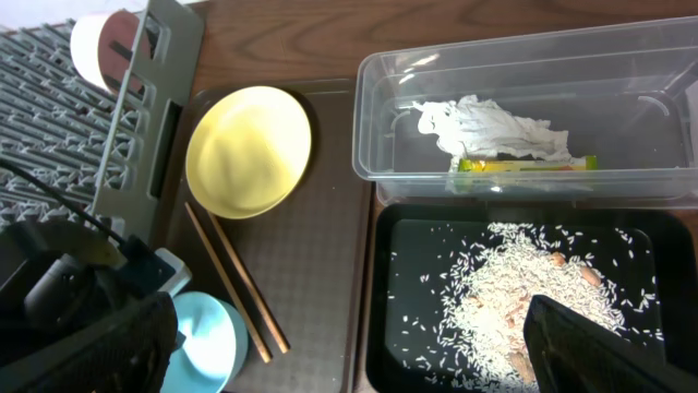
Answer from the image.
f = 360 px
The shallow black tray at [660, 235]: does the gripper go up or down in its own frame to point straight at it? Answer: Down
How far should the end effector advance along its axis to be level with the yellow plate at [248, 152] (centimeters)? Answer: 39.2 centimeters
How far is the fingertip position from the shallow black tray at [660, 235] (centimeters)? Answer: 37.3 centimeters
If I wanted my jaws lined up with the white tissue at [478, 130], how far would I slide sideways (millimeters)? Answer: Right 140 millimeters
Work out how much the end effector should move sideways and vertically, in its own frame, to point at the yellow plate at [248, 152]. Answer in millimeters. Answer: Left 136 millimeters, then down 77 millimeters
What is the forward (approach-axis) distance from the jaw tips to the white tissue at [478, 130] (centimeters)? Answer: 30.4 centimeters
